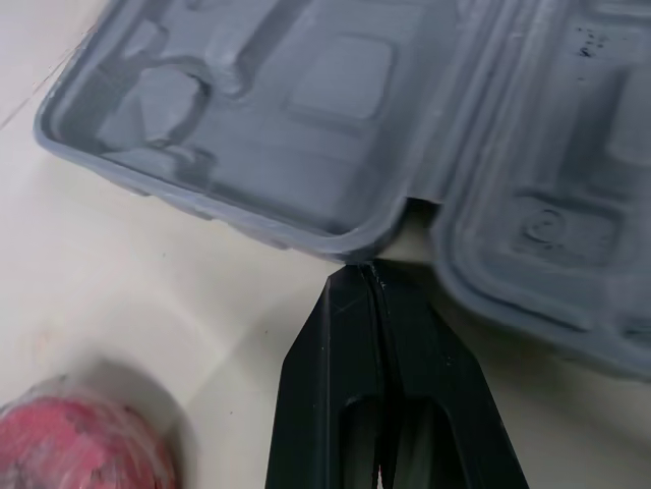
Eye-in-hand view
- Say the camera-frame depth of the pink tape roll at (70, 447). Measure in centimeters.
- 8.9 centimeters
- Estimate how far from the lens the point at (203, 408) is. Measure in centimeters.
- 10.3 centimeters
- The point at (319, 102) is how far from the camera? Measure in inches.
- 4.5 inches
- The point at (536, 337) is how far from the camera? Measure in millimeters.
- 74 millimeters
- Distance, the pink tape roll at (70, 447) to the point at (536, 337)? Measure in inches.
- 4.1 inches
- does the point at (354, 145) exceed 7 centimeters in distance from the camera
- Yes
